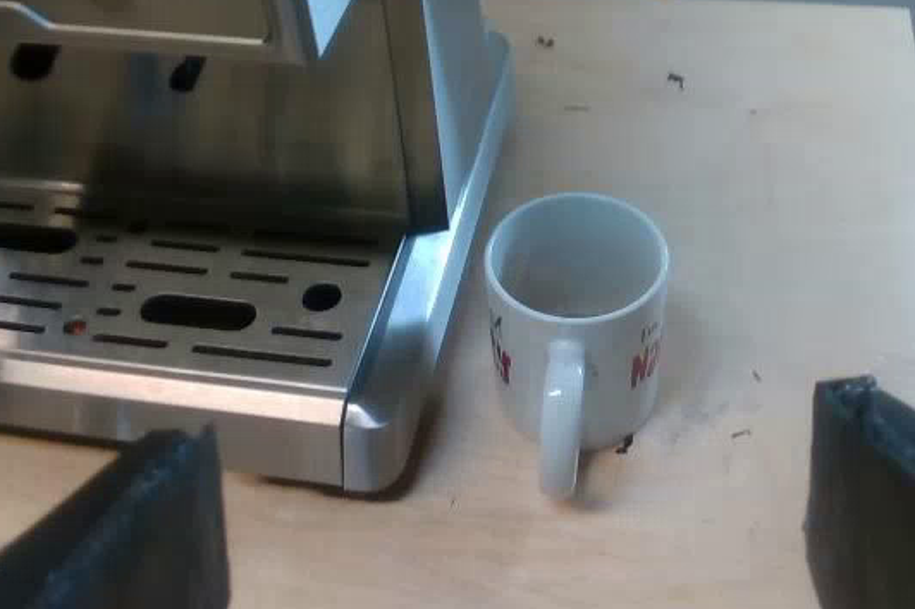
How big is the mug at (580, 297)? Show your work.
Physical size ≈ 12.1 cm
Endpoints: (571, 193), (593, 448)
Apparent size = √((593 - 571)² + (448 - 193)²) = 256 px
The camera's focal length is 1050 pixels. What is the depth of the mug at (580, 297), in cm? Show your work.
Depth = focal length × physical size / apparent size = 1050 × 12.1 / 256 = 49.6 cm
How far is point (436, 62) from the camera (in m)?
0.489
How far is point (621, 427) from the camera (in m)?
0.497
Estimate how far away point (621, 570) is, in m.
0.458
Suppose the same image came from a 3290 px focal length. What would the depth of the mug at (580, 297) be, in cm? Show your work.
Depth = focal length × physical size / apparent size = 3290 × 12.1 / 256 = 155.5 cm
